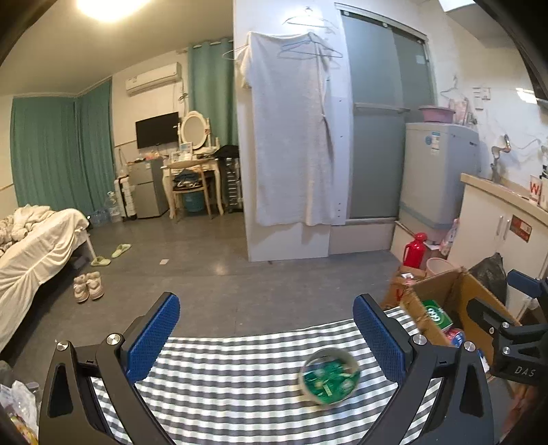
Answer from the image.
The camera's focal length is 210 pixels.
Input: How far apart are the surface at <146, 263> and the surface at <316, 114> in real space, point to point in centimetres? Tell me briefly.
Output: That's roughly 171 centimeters.
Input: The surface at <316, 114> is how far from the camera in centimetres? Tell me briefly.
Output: Looks like 110 centimeters.
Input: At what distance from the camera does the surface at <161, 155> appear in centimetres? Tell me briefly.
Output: It's about 262 centimeters away.
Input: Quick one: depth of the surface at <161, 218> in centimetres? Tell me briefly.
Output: Its depth is about 263 centimeters.
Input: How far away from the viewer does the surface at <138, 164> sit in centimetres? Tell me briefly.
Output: It's roughly 235 centimeters from the lens.
